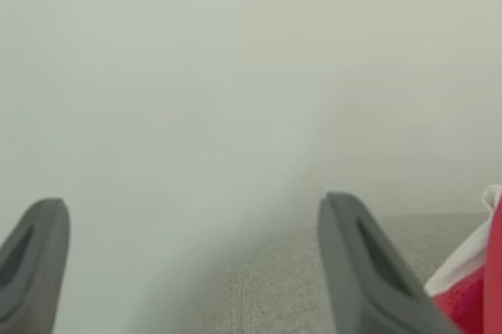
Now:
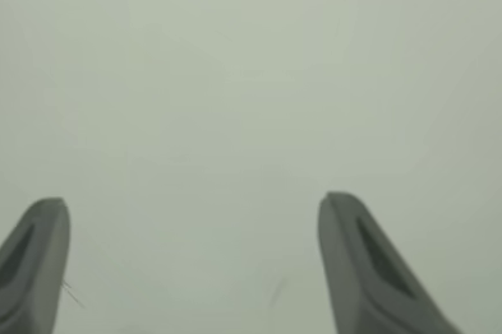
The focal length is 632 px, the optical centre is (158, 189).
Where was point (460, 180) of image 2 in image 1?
[35, 165]
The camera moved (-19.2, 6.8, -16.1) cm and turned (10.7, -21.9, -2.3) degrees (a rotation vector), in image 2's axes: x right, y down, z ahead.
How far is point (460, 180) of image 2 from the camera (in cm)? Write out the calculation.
In image 1: (35, 165)
Lens distortion: small
Corrected for the turn = (35, 165) rotated by (-10.7, 21.9, 2.3) degrees = (279, 285)
Parallax in x = 279 − 460 = -181 px
Pixels from centre = 279 − 158 = 121 px
Depth = (focal length × move right − pixels from centre × move ahead) ÷ parallax = (632 × (-19.2) − 121 × (-16.1)) ÷ (-181) = (-12134.4 − (-1948.1)) ÷ (-181) = -10186.3 ÷ (-181) = 56.3 cm
